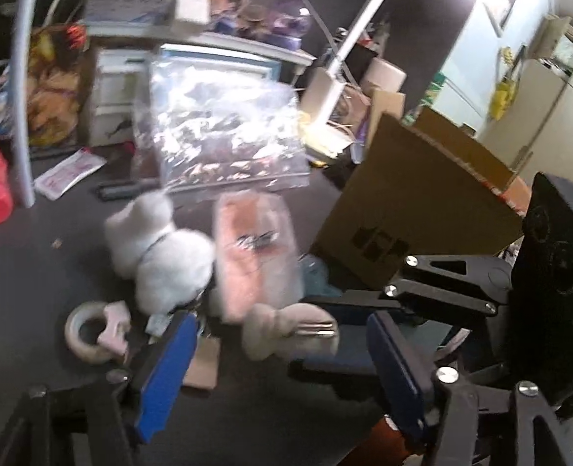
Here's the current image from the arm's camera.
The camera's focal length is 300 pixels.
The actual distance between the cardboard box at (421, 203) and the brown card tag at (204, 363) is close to 213mm.
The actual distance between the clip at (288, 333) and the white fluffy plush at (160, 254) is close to 106mm.
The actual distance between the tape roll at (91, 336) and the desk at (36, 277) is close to 72mm.
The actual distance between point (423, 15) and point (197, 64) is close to 607mm.
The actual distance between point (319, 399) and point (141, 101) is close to 331mm.
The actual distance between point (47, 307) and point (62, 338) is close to 29mm.
